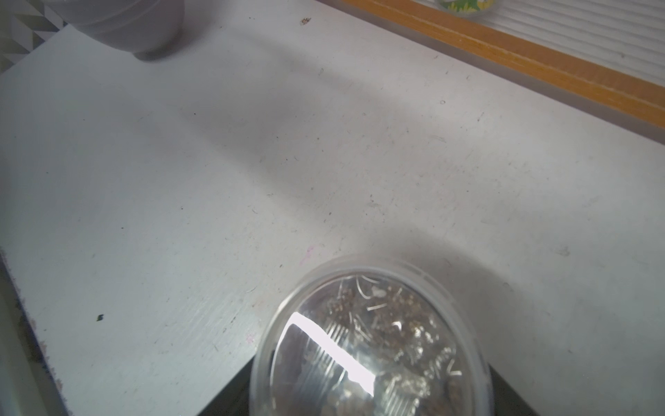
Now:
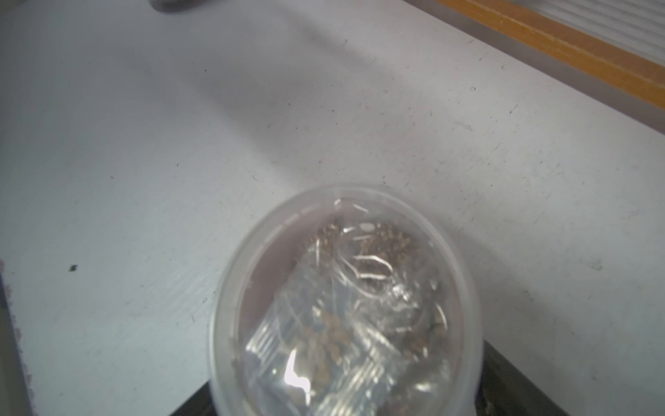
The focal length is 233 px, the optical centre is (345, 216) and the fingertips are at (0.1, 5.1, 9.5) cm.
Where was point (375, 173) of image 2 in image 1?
[363, 193]
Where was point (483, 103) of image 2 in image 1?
[453, 114]
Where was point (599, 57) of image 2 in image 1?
[548, 65]
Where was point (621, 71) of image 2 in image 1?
[568, 76]
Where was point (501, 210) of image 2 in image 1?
[477, 213]
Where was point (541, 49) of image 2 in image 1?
[498, 61]
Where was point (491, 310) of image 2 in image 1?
[477, 304]
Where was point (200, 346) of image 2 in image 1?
[226, 372]
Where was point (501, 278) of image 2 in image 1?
[482, 275]
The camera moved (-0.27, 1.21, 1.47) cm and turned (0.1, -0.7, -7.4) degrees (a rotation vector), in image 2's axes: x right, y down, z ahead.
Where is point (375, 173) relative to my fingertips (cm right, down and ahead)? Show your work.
In image 1: (363, 193)
Lens distortion: small
Corrected for the turn = (363, 193) rotated by (-0.1, 0.7, 7.4) degrees = (369, 196)
Disparity in y = 196 - 173 = 23 px
Pixels from centre = 196 - 216 = -20 px
Depth = (focal length · move down - pixels from centre · move ahead) / disparity = (233 · 1.21 - (-20) · 1.47) / 23 = (281.93 - (-29.4)) / 23 = 311.33 / 23 = 13.5 cm
Right of the camera ≈ 1.8 cm
Down from the camera ≈ -2.3 cm
From the fingertips = (right, down, depth) - fingertips = (1.8, -2.3, 13.5) - (0.1, 5.1, 9.5) = (1.7, -7.4, 4.0) cm
Is that point where the fingertips would close? no
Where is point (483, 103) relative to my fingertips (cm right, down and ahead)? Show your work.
In image 1: (453, 114)
Lens distortion: small
Corrected for the turn = (453, 114) rotated by (-0.1, 0.7, 7.4) degrees = (469, 129)
Disparity in y = 129 - 103 = 26 px
Pixels from centre = 129 - 216 = -87 px
Depth = (focal length · move down - pixels from centre · move ahead) / disparity = (233 · 1.21 - (-87) · 1.47) / 26 = (281.93 - (-127.89)) / 26 = 409.82 / 26 = 15.8 cm
Right of the camera ≈ 9.4 cm
Down from the camera ≈ -7.2 cm
From the fingertips = (right, down, depth) - fingertips = (9.4, -7.2, 15.8) - (0.1, 5.1, 9.5) = (9.3, -12.3, 6.3) cm
Is that point where the fingertips would close? no
